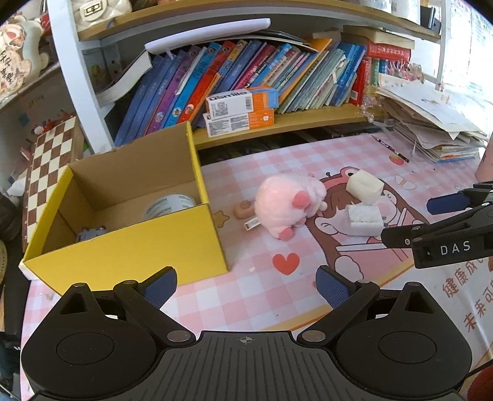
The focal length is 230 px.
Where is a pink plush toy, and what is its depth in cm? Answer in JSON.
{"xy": [289, 202], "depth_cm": 26.7}
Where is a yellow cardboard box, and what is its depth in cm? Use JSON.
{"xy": [129, 244], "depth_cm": 19.9}
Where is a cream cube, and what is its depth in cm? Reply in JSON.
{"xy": [365, 186], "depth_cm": 33.3}
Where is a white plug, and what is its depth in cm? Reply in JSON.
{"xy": [365, 220], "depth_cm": 28.4}
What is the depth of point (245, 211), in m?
0.339
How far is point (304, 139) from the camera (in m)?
0.635
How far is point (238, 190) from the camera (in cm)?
39.2
